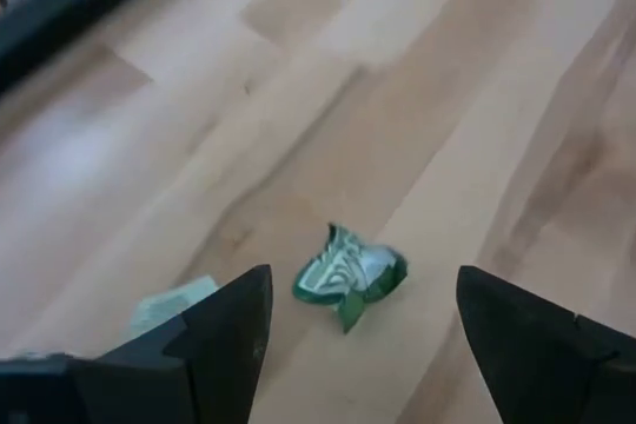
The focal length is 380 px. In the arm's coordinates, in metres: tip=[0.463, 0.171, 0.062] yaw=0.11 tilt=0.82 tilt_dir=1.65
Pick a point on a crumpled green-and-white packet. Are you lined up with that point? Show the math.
Crumpled green-and-white packet: pixel (348, 273)
Spot straight below the gripper: (356, 310)
Gap right in the image ≈ -0.004 m
Gap up in the image ≈ 0.012 m
Image right, in the arm's axes = (cos(yaw), sin(yaw)) = (cos(0.11), sin(0.11)) = (0.994, 0.110)
Image up, in the arm's axes = (-sin(yaw), cos(yaw)) = (-0.110, 0.994)
Move = gap right * image right + gap up * image up = -0.004 * (0.994, 0.110) + 0.012 * (-0.110, 0.994) = (-0.005, 0.011) m
Goal = tip + move = (0.463, 0.171) + (-0.005, 0.011) = (0.458, 0.182) m
Distance to move = sqrt((-0.005)^2 + 0.011^2) = 0.012 m
Lined up (within 0.02 m)? 0.012 < 0.02, so yes
